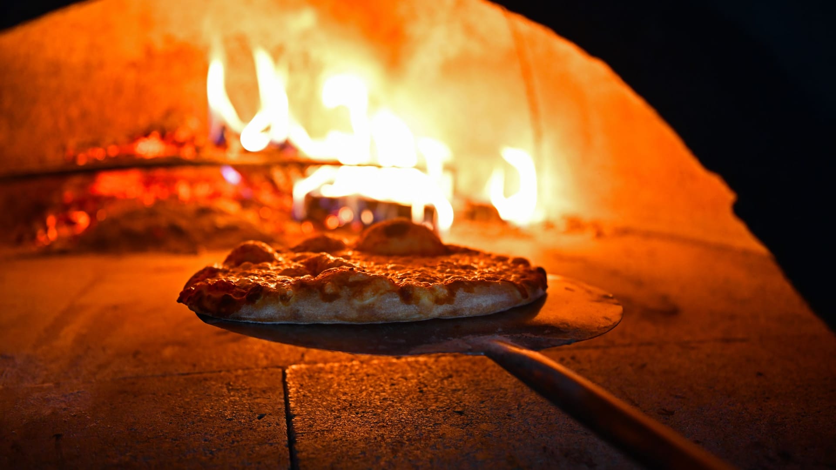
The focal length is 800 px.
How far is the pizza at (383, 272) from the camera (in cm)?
59.1
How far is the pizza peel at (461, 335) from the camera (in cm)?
52.9
